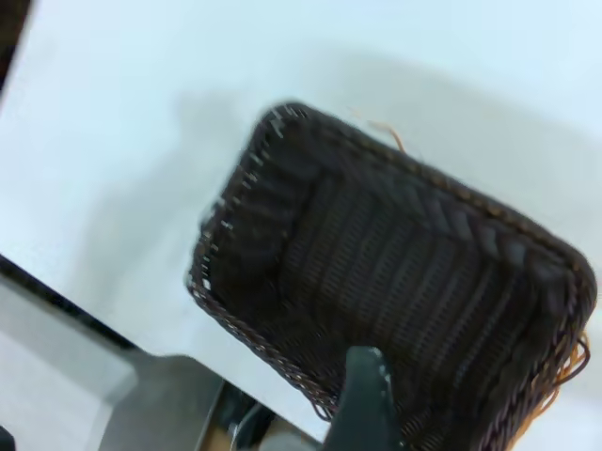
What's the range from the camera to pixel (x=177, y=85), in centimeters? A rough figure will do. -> Approximately 70 cm.
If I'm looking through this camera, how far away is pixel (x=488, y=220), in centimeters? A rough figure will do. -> I'd say 43 cm.
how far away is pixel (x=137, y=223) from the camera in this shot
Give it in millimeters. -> Around 715 mm.
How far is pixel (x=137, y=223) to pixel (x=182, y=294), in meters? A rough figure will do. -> They're about 0.11 m apart.
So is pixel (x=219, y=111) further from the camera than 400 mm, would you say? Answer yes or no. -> yes
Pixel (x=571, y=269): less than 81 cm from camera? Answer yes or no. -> yes
